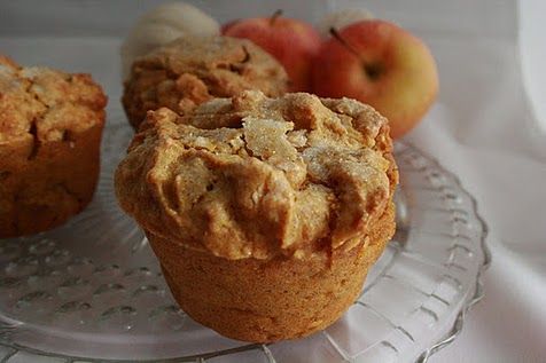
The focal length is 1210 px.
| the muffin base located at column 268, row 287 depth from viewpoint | 15.4 inches |
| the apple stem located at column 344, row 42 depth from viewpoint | 21.0 inches |
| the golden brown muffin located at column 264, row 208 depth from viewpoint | 14.6 inches |
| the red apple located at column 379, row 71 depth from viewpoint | 21.0 inches |
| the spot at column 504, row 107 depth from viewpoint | 22.9 inches |
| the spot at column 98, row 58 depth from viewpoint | 24.9 inches |
